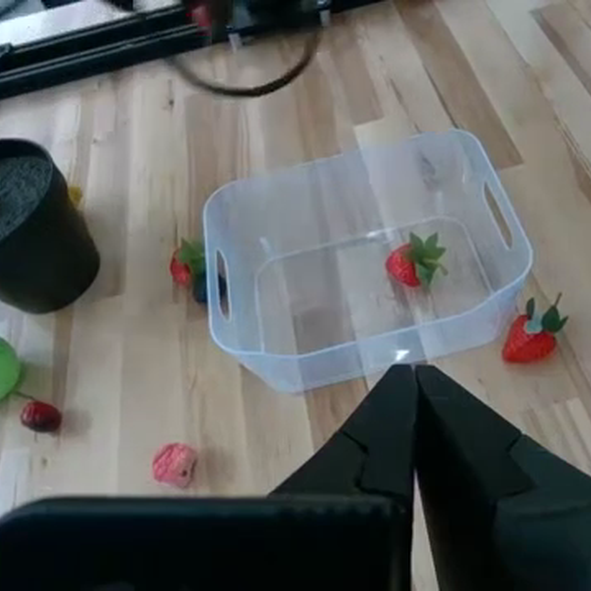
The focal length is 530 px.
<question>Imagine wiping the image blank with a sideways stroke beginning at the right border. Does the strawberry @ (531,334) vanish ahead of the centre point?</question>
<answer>yes</answer>
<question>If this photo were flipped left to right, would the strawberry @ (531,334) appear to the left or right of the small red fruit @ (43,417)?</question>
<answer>left</answer>
